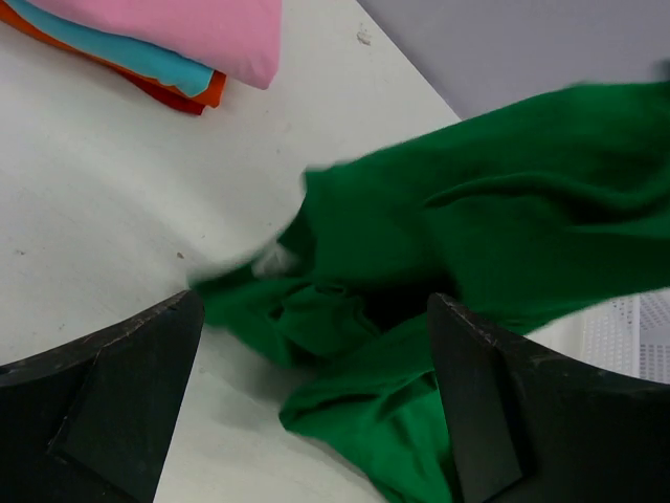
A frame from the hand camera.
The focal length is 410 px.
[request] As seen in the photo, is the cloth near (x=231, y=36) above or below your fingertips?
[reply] The cloth near (x=231, y=36) appears above the fingertips in the photo.
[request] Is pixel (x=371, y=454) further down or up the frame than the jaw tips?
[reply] In the frame, pixel (x=371, y=454) appears further down.
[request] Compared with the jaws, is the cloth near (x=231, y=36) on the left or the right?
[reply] The cloth near (x=231, y=36) lies to the gripper's left.
